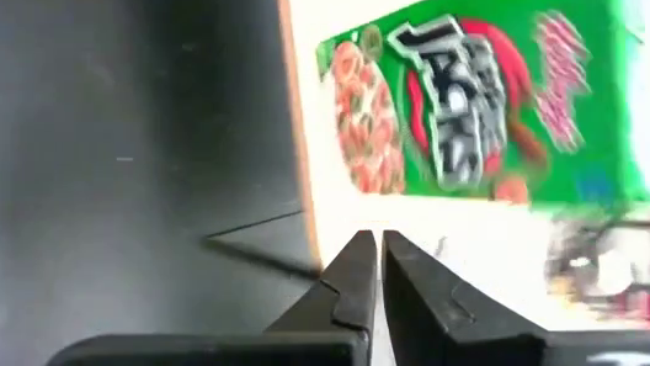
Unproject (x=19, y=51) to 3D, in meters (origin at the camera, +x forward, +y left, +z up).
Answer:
(0.234, 0.173, 0.074)

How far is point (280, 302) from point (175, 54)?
21.2 cm

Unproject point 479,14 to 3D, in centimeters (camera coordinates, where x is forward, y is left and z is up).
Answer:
(11.9, -4.7, 5.1)

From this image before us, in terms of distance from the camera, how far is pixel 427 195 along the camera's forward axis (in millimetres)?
143

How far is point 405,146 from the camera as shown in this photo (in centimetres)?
14.8

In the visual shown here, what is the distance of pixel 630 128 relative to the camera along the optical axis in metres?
0.094

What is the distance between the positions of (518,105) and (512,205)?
0.098ft

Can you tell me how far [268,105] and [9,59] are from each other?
16.6 centimetres

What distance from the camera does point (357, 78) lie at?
0.162 metres

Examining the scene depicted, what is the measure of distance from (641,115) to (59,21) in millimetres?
291

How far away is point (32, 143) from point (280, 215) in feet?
0.573

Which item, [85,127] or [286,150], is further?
[286,150]

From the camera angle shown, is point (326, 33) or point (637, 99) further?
point (326, 33)

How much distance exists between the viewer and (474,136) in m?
0.126

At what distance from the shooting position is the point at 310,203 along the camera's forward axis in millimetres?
179

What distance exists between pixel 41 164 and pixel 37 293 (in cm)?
7.6

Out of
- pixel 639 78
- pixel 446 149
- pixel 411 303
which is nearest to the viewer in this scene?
pixel 411 303

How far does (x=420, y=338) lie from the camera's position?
0.068 metres

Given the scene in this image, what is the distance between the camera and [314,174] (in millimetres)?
177

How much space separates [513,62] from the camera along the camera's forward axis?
4.48 inches

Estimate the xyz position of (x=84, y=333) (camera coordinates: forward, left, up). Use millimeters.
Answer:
(258, 151, -94)

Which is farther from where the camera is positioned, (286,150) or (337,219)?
(286,150)

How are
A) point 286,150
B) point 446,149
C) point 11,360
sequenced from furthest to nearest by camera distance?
point 286,150 → point 11,360 → point 446,149
